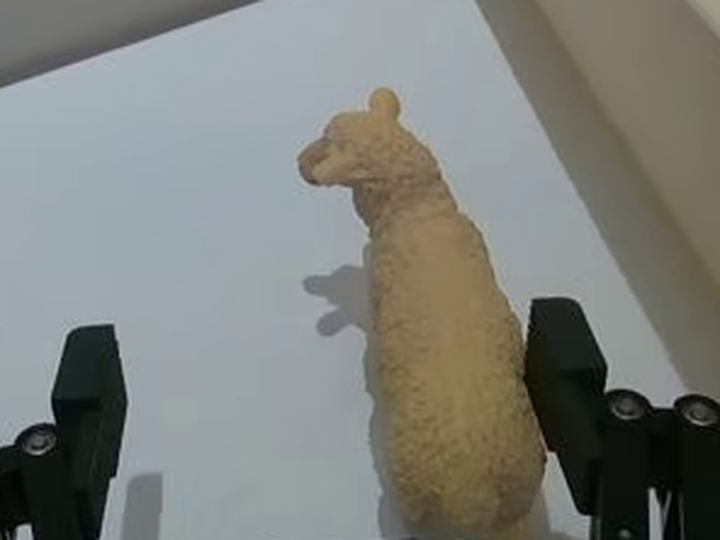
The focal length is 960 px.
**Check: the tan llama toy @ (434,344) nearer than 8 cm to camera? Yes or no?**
no

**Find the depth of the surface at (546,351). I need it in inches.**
6.8 in

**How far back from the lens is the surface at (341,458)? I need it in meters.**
0.222 m

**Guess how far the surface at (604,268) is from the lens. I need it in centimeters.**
24.6 cm

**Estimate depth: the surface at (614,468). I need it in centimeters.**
15.4 cm

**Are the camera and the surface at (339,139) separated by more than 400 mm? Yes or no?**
no

